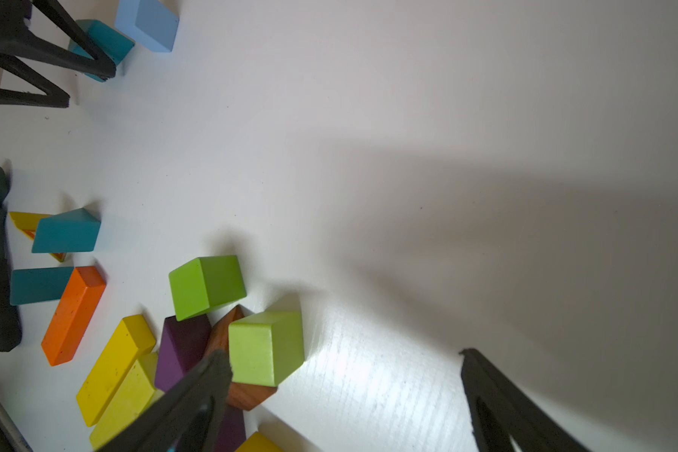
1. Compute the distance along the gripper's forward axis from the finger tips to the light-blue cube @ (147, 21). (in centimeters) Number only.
18.7
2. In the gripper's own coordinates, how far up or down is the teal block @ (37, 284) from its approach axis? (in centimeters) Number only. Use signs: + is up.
-6.4
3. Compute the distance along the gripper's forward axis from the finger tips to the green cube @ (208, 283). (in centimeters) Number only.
5.8
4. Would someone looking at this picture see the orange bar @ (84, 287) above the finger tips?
yes
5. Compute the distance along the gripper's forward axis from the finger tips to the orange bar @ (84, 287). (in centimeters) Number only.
11.1
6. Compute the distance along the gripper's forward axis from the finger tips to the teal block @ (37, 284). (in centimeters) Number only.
12.0
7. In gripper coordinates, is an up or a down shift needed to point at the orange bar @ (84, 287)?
down
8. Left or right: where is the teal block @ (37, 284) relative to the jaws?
left
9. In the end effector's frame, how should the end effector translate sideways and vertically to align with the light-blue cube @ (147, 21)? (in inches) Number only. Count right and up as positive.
(-6.1, 5.2)
